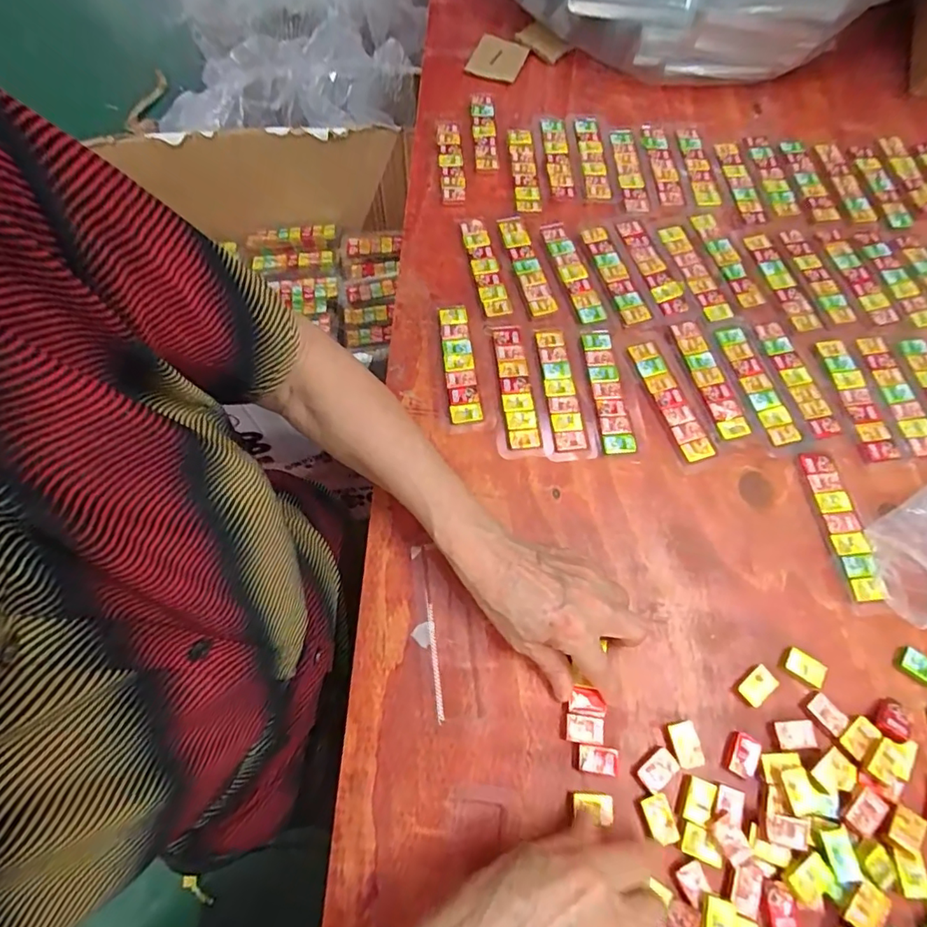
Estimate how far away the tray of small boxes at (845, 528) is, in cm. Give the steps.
Endpoints: (813, 453), (872, 603)
Real span ≈ 12.6 cm
Span in the image = √((872 − 813)² + (603 − 453)²) = 161 px
Focal length ≈ 510 px
Depth = focal length × real span / span in the image = 510 × 12.6 / 161 = 39.9 cm
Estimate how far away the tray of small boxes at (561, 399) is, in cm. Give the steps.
Endpoints: (550, 330), (572, 453)
Real span ≈ 10.8 cm
Span in the image = √((572 − 550)² + (453 − 330)²) = 125 px
Depth = focal length × real span / span in the image = 510 × 10.8 / 125 = 44.1 cm
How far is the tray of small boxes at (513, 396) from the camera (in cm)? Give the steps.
Endpoints: (506, 327), (526, 450)
Real span ≈ 10.9 cm
Span in the image = √((526 − 506)² + (450 − 327)²) = 125 px
Depth = focal length × real span / span in the image = 510 × 10.9 / 125 = 44.5 cm
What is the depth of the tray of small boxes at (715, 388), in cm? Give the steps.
Endpoints: (681, 323), (739, 438)
Real span ≈ 11.4 cm
Span in the image = √((739 − 681)² + (438 − 323)²) = 129 px
Depth = focal length × real span / span in the image = 510 × 11.4 / 129 = 45.1 cm
